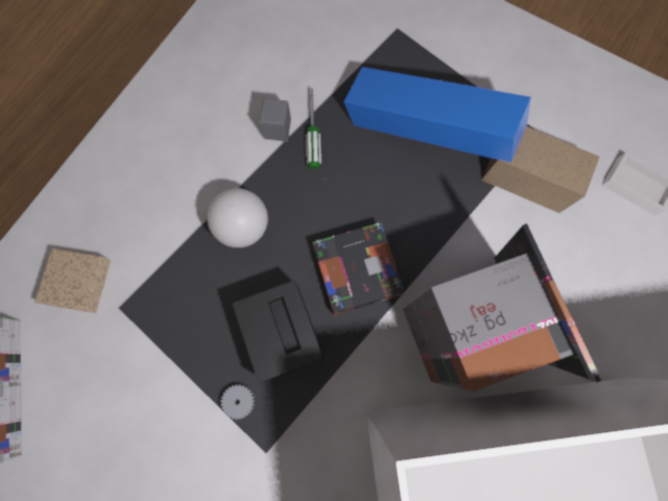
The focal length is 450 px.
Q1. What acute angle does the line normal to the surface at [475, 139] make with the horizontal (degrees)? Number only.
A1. 0

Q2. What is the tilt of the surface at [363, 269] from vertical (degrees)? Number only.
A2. 90

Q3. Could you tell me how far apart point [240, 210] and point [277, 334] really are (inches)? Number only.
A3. 5.4

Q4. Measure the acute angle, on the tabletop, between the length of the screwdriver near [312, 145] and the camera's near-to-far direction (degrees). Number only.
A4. 2

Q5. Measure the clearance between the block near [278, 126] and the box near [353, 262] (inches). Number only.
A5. 5.5

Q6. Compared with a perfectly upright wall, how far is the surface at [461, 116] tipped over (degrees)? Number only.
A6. 71

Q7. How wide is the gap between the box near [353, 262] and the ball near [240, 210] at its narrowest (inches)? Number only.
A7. 2.2

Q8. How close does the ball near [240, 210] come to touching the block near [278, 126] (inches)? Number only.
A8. 3.3

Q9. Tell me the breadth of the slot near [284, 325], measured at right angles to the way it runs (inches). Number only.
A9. 0.7

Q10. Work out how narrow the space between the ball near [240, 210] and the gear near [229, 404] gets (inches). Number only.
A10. 5.9

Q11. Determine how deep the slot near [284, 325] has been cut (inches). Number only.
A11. 0.5

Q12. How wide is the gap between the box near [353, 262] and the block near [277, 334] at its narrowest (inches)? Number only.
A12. 1.0

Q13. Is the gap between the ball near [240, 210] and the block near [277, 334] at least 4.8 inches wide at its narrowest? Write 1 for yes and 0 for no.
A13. 0

